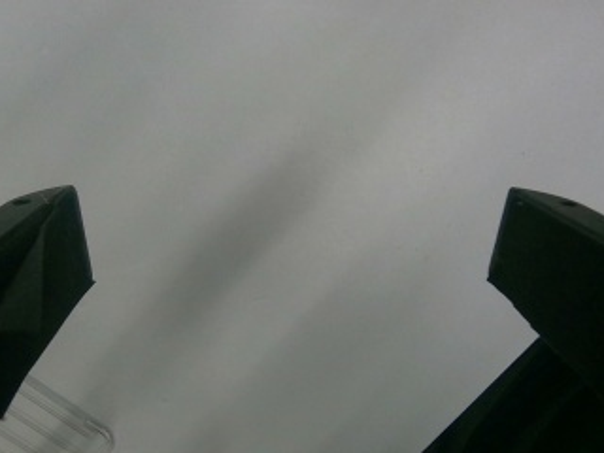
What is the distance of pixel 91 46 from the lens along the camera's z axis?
14.8cm

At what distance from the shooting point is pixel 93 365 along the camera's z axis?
6.63 inches

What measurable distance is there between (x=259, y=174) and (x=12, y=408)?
0.476 ft

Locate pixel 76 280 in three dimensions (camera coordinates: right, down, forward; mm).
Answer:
(-47, 11, 82)

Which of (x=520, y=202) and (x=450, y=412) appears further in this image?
(x=450, y=412)

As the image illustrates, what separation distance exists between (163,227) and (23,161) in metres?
0.058

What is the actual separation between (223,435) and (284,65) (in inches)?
6.45

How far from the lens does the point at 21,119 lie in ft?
0.483

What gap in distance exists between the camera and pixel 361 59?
167mm

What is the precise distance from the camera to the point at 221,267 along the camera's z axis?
0.171 meters

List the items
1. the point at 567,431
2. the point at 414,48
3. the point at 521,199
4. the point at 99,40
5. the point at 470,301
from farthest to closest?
the point at 567,431, the point at 470,301, the point at 414,48, the point at 99,40, the point at 521,199

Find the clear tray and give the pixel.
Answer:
(51, 425)

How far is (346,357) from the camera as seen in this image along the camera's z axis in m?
0.189

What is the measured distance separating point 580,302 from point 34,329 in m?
0.096

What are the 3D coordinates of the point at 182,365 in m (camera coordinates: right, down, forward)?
(-0.053, 0.061, 0.176)

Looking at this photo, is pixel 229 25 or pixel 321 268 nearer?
pixel 229 25

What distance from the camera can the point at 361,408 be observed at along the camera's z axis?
195 mm

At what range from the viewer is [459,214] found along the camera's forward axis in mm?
186
